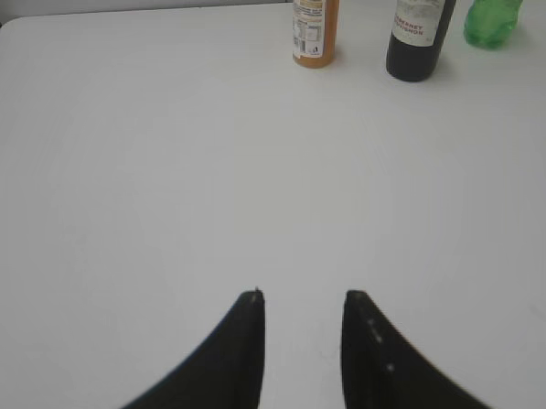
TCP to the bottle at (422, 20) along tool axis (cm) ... 36
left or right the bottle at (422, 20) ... right
